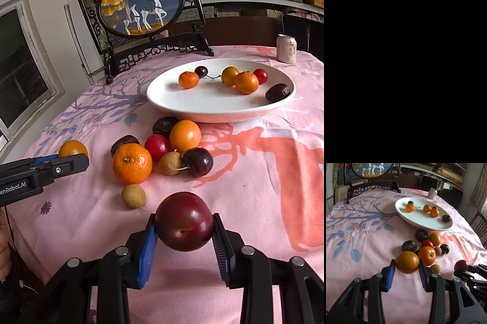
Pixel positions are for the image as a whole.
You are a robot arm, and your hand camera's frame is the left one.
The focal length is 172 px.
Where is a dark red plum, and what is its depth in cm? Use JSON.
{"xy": [184, 220], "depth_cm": 10.0}
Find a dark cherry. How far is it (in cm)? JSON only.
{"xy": [198, 161], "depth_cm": 16.2}
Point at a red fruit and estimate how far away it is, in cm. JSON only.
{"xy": [157, 146], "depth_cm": 18.8}
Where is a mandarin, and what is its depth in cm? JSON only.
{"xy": [132, 163], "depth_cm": 16.4}
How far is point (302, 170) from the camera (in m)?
0.151
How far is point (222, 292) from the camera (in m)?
0.097
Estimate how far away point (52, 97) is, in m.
0.982
